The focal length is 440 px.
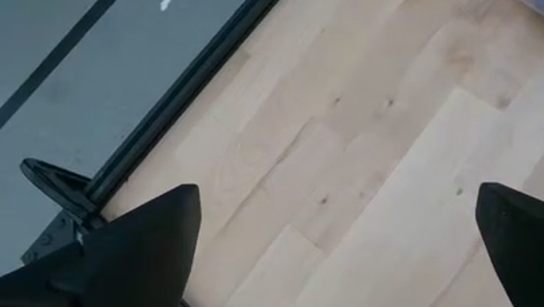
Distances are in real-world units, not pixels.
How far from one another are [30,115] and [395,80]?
5.206 feet

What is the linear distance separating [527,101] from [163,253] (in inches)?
14.96

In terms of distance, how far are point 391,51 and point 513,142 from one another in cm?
14.0

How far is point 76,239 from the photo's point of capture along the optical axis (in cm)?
42.6

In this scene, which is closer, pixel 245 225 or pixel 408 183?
pixel 408 183

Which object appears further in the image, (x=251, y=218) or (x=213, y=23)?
(x=213, y=23)

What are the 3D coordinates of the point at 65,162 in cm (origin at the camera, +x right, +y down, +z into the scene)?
(-70.2, 2.8, 153.6)

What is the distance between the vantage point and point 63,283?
0.063m

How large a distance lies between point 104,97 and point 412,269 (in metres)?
1.430

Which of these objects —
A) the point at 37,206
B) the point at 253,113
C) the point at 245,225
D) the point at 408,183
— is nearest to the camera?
the point at 408,183

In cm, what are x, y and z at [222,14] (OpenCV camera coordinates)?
(-17.1, -49.1, 152.7)

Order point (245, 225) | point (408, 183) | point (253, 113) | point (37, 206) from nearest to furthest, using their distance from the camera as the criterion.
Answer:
point (408, 183), point (245, 225), point (253, 113), point (37, 206)

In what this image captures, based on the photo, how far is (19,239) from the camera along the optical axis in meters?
1.499

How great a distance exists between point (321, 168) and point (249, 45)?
0.515 feet

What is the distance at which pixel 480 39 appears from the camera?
39.5 centimetres

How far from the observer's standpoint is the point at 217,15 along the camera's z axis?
1.532 m

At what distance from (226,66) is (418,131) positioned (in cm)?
20.7

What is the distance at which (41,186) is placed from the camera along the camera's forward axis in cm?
42.4

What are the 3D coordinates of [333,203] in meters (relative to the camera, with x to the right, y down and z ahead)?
(0.056, 0.045, 0.392)

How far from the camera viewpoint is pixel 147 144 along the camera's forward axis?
449 mm

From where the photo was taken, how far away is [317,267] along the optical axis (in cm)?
38.1

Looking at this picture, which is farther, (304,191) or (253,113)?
(253,113)

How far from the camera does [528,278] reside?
0.084 m
